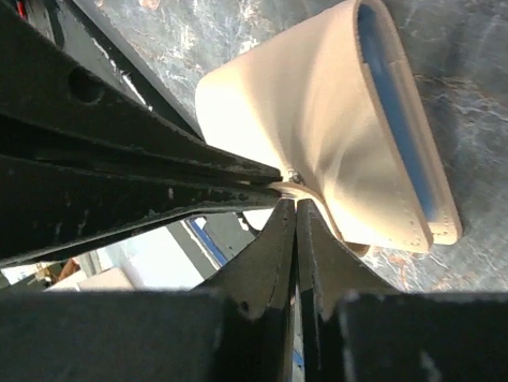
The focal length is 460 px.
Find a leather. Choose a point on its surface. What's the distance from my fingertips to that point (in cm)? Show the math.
Where the fingertips would meet: pixel (297, 207), depth ≈ 14.9 cm
Leather: pixel (288, 101), depth ≈ 14.5 cm
Forward = object depth − fingertip depth = 14.5 − 14.9 = -0.4 cm
Right of the fingertips ≈ -0.3 cm
Down from the fingertips ≈ -3.4 cm
Total distance = √(forward² + right² + down²) = √((-0.4)² + (-0.3)² + (-3.4)²) = 3.4 cm
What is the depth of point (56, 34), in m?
0.394
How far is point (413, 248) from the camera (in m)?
0.135
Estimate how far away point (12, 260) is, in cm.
8.2
